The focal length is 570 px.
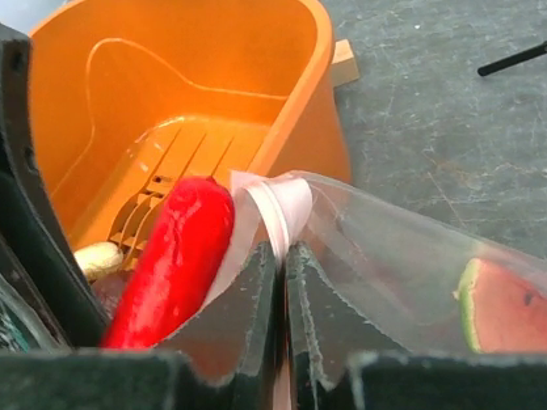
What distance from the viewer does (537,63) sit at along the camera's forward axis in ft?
1.61

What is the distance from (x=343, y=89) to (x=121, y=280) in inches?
10.98

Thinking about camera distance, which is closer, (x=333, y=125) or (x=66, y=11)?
(x=333, y=125)

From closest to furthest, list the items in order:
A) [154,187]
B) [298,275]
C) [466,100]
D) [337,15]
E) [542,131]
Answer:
[298,275] < [542,131] < [466,100] < [154,187] < [337,15]

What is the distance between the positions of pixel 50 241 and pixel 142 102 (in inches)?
15.05

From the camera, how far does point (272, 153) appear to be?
29.9 cm

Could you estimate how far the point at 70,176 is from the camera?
0.51 metres

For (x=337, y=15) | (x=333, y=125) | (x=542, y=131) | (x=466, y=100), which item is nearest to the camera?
(x=333, y=125)

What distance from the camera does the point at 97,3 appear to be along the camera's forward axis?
46.9 cm

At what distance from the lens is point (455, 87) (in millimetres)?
506

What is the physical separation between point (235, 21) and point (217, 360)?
0.39 m

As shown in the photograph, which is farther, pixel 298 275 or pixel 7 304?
pixel 7 304

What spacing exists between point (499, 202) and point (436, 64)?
0.551 feet

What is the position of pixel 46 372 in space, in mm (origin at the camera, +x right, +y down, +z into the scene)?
(-13, 10, 34)

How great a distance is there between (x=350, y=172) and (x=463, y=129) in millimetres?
109

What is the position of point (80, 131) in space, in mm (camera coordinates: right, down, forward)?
(-175, -67, 516)

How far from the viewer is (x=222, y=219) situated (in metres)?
0.17

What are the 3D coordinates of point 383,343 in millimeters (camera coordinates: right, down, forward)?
(16, 20, 83)

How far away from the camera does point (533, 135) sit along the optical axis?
450mm

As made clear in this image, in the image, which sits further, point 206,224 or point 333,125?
point 333,125

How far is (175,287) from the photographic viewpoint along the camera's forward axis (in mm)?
170

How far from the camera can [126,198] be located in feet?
1.73
